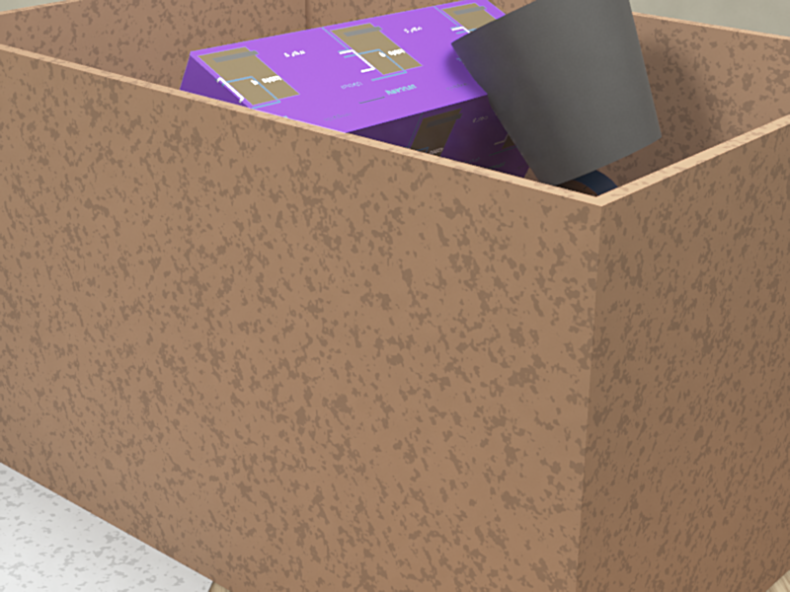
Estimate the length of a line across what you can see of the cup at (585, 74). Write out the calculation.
True size: about 6.9 cm
Edge pixels: (497, 116), (640, 50)
Size in pixels = sqrt((640 - 497)^2 + (116 - 50)^2) = 157 px
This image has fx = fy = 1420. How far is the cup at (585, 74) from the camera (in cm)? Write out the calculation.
Distance = focal length * true size / size in pixels = 1420 * 6.9 / 157 = 62.4 cm
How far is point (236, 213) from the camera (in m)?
0.547
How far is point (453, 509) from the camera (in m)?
0.515
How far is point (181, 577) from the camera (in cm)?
63.3
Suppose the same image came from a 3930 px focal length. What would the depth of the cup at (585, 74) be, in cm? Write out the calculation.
Distance = focal length * true size / size in pixels = 3930 * 6.9 / 157 = 172.7 cm
